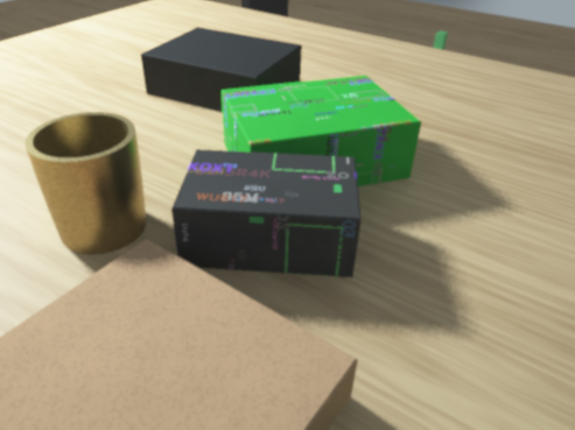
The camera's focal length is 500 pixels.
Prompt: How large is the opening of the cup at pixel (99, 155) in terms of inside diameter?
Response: 2 inches

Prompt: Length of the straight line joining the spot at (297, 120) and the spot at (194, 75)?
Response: 5 inches

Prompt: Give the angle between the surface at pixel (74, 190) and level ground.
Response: 88 degrees

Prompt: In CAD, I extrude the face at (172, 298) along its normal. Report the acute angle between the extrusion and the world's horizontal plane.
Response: 90 degrees

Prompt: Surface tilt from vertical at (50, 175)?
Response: 1 degree

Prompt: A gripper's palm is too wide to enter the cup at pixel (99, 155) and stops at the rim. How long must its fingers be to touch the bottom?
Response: 2 inches

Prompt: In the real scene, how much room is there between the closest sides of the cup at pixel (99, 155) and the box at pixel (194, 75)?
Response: 5 inches

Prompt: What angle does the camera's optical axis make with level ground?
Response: 37 degrees

